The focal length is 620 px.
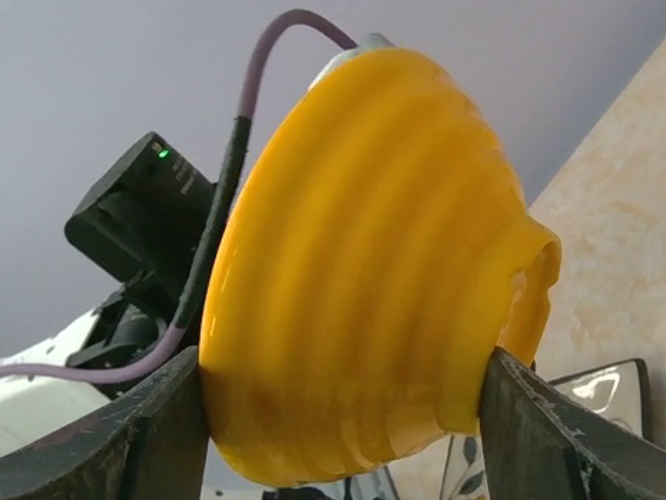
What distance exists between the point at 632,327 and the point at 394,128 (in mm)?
454

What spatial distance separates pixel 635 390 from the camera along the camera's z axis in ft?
1.458

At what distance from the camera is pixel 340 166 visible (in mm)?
125

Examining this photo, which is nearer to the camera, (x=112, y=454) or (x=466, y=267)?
(x=112, y=454)

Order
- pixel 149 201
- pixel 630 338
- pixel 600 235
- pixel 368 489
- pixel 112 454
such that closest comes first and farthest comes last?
pixel 112 454
pixel 149 201
pixel 630 338
pixel 600 235
pixel 368 489

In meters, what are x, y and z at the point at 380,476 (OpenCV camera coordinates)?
(0.054, 0.255, 0.686)

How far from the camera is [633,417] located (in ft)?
1.430

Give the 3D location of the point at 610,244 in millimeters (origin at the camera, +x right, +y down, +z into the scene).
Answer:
(269, -5, 584)

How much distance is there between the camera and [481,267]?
13.2 centimetres

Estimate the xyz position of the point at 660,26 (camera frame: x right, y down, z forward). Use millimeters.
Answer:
(405, -275, 748)

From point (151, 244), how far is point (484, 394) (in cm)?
22.3

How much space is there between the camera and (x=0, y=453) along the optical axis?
0.426 metres

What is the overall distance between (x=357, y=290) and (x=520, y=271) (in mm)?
39

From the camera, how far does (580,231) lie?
63.0 centimetres

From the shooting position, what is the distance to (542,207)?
2.341 feet

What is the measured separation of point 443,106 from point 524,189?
68.9cm

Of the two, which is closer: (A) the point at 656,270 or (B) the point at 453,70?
(A) the point at 656,270

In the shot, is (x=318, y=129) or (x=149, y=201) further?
(x=149, y=201)

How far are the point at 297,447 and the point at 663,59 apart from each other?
70.7 cm

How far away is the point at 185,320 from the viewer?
13.09 inches

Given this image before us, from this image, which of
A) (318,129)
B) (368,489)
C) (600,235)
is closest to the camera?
(318,129)

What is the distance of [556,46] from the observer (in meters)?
0.739

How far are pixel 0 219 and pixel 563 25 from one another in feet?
2.248
